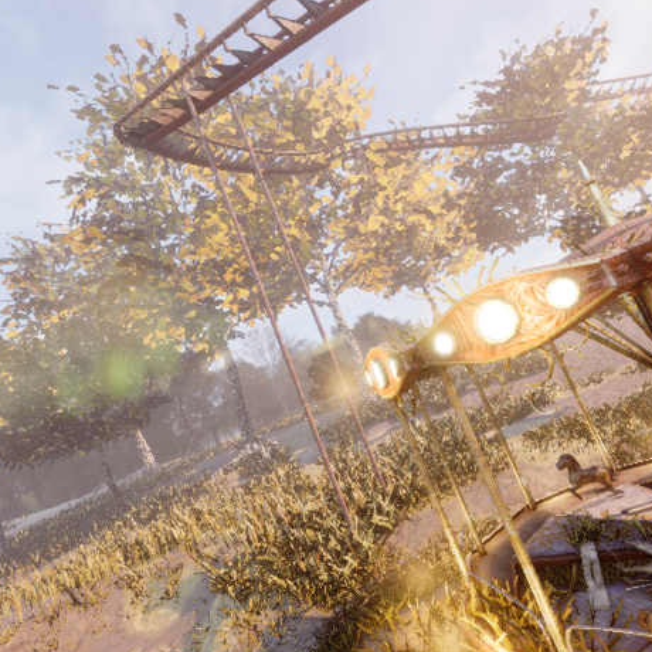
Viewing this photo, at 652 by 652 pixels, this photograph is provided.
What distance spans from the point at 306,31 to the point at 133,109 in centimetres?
816

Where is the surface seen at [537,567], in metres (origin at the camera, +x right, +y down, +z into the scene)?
(3.52, 4.08, 7.79)

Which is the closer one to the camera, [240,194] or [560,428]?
[560,428]

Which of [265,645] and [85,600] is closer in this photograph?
[265,645]

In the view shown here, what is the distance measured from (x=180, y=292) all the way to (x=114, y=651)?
102ft

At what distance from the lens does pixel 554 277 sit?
371 cm

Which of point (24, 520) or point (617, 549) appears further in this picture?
point (24, 520)

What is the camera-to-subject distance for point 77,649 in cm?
1435

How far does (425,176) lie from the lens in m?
46.2

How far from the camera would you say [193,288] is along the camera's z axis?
1603 inches

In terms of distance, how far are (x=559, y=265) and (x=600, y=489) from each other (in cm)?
774

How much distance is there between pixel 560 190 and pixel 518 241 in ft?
17.2

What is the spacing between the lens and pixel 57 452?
41306 millimetres

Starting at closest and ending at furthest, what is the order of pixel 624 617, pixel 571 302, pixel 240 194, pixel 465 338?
pixel 571 302 → pixel 465 338 → pixel 624 617 → pixel 240 194

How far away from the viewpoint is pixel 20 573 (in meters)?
32.8

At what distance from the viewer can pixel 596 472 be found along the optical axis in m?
8.85

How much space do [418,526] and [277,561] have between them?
4095 millimetres

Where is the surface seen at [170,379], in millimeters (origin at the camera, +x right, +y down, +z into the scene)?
(-20331, 6971, 56855)

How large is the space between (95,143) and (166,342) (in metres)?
22.8

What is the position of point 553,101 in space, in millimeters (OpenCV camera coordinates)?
(15873, -15815, 34872)

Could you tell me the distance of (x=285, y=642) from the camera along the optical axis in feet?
32.4

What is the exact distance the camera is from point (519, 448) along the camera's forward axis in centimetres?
1553

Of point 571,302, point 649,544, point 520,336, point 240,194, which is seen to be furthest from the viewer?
point 240,194
